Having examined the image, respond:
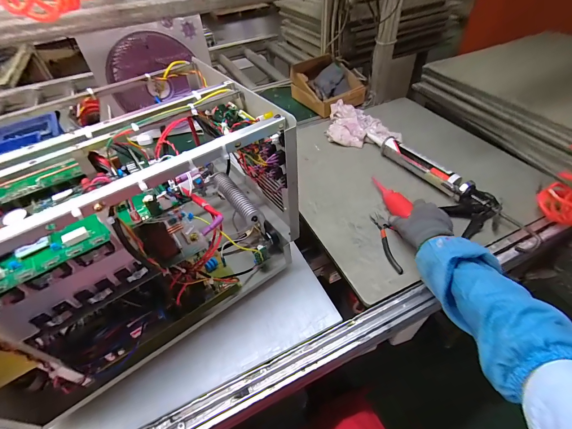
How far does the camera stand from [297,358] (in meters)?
0.459

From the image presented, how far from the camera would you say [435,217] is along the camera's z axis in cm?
52.5

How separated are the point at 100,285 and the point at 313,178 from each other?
0.534 metres

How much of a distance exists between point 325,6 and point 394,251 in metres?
0.989

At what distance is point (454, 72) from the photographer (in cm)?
133.9

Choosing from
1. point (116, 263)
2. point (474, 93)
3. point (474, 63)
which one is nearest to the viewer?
point (116, 263)

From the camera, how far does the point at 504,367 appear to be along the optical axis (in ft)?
1.051

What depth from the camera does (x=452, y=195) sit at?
64.4cm

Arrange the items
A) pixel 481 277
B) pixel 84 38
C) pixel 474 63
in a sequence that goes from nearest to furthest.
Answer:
1. pixel 481 277
2. pixel 84 38
3. pixel 474 63

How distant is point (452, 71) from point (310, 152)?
40.30 inches

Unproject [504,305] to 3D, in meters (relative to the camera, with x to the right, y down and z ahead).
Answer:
(0.269, 0.112, 0.348)

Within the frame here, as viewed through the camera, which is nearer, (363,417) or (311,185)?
(363,417)

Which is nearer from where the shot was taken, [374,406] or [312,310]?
[312,310]

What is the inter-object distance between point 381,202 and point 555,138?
1.551ft

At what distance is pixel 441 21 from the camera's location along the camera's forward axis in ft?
4.535

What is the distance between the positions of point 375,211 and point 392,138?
0.245 metres

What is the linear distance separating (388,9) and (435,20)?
848mm

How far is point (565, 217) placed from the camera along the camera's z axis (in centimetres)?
56.3

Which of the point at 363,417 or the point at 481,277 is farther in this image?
the point at 363,417

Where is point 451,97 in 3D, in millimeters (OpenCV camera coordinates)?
(531, -376, 905)

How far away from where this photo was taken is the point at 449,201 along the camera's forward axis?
649mm

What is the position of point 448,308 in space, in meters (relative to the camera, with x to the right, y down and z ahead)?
(0.259, 0.150, 0.449)

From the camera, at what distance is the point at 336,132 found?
0.830 metres
